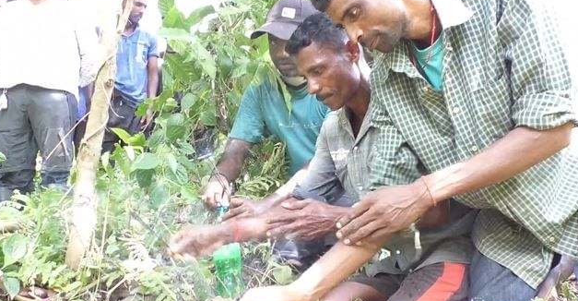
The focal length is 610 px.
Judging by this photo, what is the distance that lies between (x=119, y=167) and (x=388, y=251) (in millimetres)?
1143

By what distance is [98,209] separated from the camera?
2.28m

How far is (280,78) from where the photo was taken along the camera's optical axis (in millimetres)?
3036

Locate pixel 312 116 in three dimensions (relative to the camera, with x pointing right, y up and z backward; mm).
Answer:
(122, 171, -3119)

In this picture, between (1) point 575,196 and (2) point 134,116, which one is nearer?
(1) point 575,196

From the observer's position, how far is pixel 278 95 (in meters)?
3.14

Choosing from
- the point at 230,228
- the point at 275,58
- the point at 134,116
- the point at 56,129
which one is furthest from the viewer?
the point at 134,116

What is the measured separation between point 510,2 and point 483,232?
794mm

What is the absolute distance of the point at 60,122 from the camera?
3.76 m

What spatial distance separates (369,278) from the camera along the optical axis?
2.44 metres

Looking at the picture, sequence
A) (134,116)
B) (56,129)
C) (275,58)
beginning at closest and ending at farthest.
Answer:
(275,58) → (56,129) → (134,116)

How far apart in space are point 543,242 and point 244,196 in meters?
1.49

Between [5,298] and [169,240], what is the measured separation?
23.1 inches

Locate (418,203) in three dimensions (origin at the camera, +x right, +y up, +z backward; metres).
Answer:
(0.38, -0.16, -1.82)

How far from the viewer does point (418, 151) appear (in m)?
2.11

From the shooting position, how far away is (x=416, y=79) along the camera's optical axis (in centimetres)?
208

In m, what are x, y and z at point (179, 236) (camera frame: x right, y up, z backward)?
(-0.41, -0.32, -2.28)

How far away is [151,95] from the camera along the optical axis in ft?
16.1

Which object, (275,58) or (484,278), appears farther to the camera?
(275,58)

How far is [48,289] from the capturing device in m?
2.10

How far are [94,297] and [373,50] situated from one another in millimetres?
1265

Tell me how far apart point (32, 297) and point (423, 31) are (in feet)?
5.16

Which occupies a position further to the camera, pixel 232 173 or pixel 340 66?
pixel 232 173
